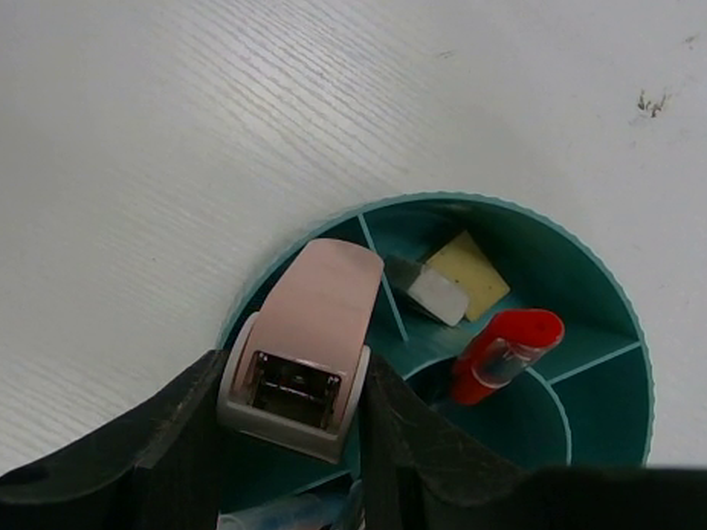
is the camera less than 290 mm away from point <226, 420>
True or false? true
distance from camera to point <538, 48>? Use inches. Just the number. 11.2
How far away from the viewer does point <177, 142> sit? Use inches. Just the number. 10.1
